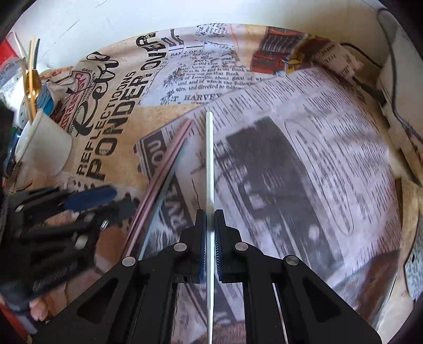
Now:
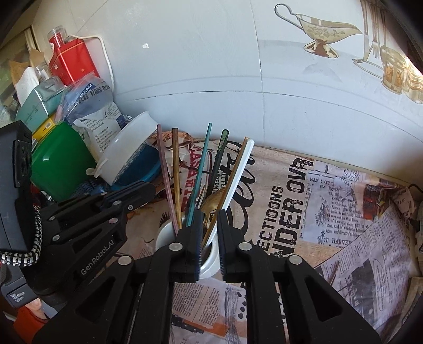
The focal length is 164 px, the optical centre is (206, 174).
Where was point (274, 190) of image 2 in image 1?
[127, 75]
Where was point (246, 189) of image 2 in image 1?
[104, 85]
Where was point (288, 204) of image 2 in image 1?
[136, 81]
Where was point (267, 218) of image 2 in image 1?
[111, 99]
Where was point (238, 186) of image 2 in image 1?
[99, 87]
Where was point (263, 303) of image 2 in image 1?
on the gripper
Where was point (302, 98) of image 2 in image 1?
out of view
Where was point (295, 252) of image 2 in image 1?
[128, 120]
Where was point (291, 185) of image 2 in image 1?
[146, 66]
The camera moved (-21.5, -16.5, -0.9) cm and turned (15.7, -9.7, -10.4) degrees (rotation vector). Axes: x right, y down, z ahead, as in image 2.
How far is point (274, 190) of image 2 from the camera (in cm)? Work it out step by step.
Match in image 1: (127, 75)
Lens distortion: too large to triangulate
Depth by eye ≈ 31.8 cm
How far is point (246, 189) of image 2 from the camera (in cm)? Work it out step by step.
Match in image 1: (104, 85)
Lens distortion: too large to triangulate
Depth by eye ≈ 33.7 cm
